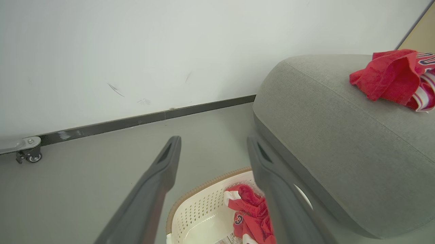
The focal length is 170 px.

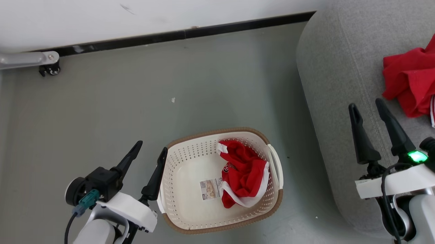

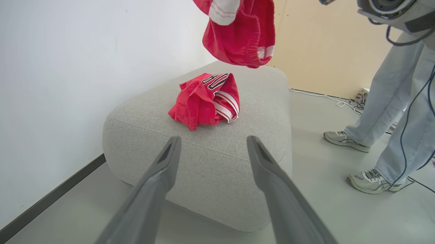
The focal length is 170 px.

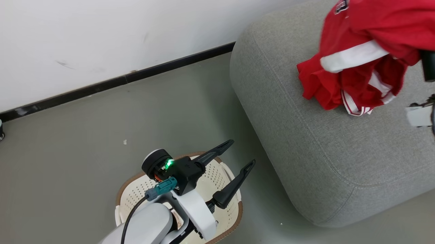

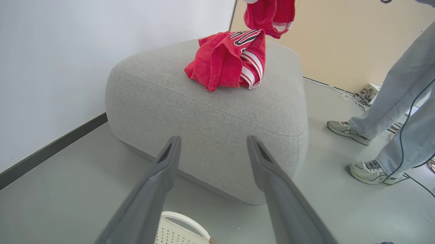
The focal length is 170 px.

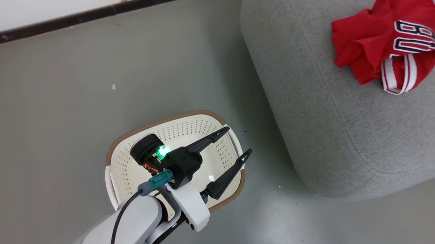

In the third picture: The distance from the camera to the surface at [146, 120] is 0.426 metres.
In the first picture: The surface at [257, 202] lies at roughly 0.400 metres from the camera.
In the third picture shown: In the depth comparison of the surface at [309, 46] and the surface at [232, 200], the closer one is the surface at [232, 200].
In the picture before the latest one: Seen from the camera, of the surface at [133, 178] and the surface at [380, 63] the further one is the surface at [380, 63].
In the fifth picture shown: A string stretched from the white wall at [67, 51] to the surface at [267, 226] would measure 0.764 metres.
